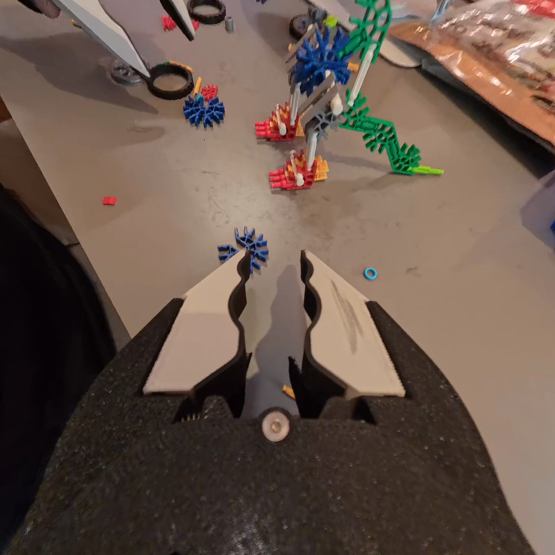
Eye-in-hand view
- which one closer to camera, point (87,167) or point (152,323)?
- Point (152,323)
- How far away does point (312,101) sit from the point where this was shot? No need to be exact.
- Approximately 15 cm
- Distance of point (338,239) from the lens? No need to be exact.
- Approximately 19 cm
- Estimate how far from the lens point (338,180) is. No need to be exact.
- Approximately 21 cm
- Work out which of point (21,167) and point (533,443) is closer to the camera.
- Point (533,443)
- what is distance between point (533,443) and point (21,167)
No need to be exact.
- Approximately 57 cm
